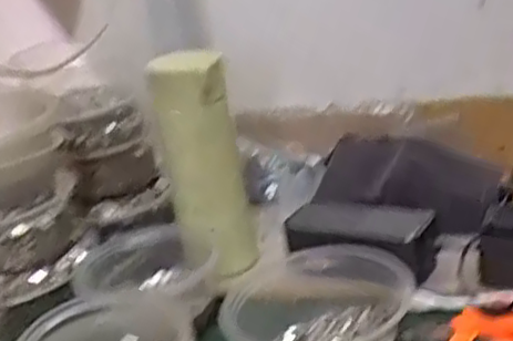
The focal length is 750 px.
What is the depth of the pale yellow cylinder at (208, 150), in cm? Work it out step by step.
Edges: (182, 50), (225, 278)
Actual size ≈ 20.7 cm
Size in pixels = √((225 - 182)² + (278 - 50)²) = 232 px
Distance = focal length × actual size / size in pixels = 750 × 20.7 / 232 = 66.9 cm
